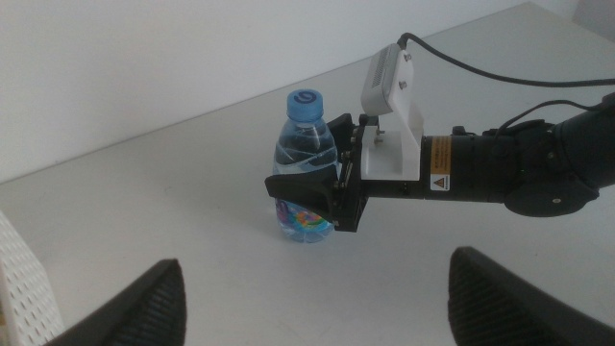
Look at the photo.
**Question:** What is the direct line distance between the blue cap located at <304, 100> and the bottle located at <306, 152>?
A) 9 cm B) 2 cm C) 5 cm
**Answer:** C

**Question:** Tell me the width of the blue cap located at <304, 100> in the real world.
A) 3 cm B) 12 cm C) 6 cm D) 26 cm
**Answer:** A

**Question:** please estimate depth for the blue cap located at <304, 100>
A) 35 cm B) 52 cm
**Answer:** A

